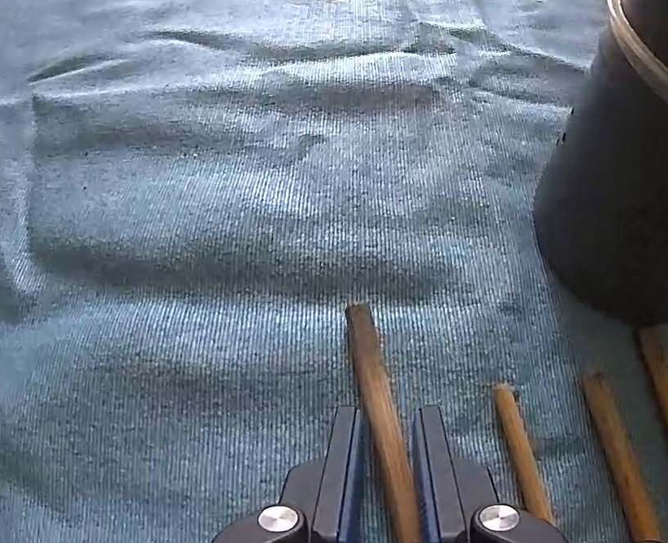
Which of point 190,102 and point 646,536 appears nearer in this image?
point 646,536

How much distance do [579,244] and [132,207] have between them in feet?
0.482

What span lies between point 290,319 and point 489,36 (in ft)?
0.571

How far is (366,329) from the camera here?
0.463 ft

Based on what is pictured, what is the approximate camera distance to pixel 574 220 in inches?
5.34

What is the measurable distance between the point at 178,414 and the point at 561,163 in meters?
0.134

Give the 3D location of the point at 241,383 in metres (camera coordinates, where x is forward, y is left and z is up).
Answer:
(0.134, 0.026, -0.030)

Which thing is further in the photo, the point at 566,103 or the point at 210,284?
the point at 566,103

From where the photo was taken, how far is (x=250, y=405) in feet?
0.430

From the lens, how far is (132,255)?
154 mm

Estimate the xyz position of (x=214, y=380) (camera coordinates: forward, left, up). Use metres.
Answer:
(0.134, 0.034, -0.030)

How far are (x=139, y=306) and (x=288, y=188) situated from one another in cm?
6.3

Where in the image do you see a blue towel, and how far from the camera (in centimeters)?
(198, 141), 18.0 centimeters

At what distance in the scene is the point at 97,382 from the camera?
0.435 feet

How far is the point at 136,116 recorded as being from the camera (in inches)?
7.33

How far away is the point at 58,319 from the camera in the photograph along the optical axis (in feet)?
0.467

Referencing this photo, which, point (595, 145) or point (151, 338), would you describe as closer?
point (595, 145)

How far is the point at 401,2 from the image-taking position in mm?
234
